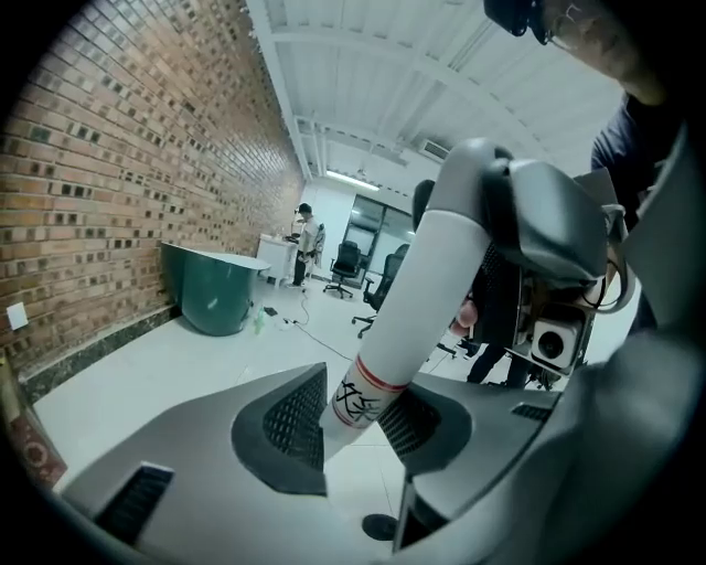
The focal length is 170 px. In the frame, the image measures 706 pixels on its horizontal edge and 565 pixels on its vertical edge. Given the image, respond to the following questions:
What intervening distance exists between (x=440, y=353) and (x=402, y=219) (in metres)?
3.720

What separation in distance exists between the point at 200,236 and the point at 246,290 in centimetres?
71.1

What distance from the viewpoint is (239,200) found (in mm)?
1567

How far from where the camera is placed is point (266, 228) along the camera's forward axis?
8.439 ft

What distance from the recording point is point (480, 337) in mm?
101

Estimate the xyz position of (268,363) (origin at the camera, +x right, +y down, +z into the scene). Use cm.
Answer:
(-53.5, 60.2, 100.9)

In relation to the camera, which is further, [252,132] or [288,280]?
[288,280]

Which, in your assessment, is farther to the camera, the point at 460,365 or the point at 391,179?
the point at 391,179

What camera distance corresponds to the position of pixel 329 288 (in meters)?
3.550

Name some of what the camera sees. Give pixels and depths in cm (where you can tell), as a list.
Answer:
- white tubular handle (414, 299)
- green tub (215, 290): 86.0 cm

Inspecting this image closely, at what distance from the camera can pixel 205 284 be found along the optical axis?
31.59 inches

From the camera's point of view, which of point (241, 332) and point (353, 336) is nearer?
point (241, 332)

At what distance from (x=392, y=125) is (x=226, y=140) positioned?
212.8 cm

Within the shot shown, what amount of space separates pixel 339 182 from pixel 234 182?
334.6 centimetres

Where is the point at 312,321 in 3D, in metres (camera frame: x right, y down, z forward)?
(-0.395, 0.532, 1.889)

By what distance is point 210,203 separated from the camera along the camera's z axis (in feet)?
3.716

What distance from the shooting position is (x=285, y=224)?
11.430 ft

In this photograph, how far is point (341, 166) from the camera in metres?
3.546
